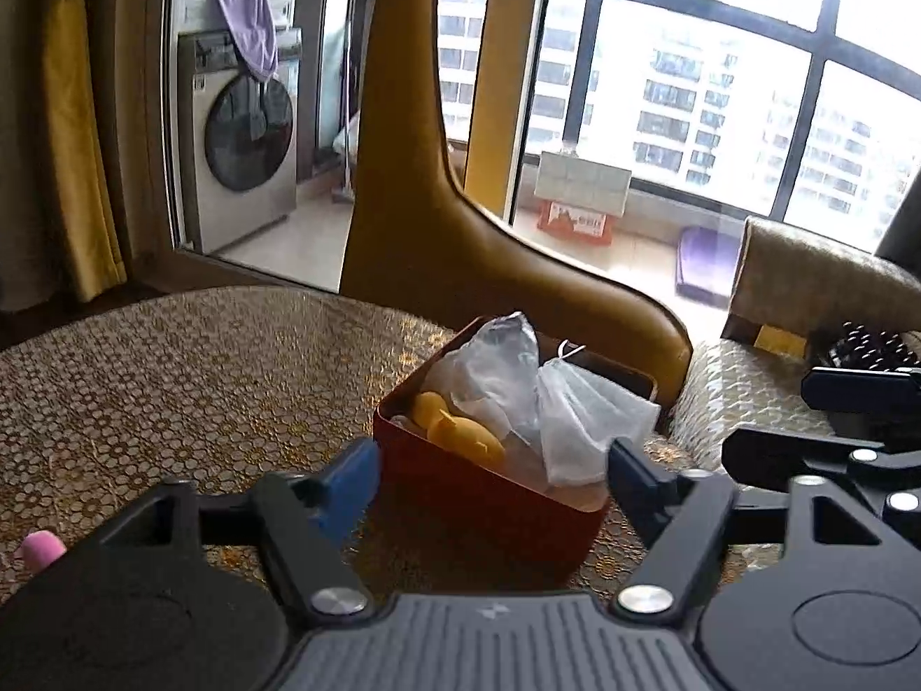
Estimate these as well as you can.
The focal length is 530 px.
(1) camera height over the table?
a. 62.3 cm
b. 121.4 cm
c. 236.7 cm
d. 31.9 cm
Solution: d.
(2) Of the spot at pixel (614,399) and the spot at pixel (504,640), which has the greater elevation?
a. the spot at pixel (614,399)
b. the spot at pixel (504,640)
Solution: b.
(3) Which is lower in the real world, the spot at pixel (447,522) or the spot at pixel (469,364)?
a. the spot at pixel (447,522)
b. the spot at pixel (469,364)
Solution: a.
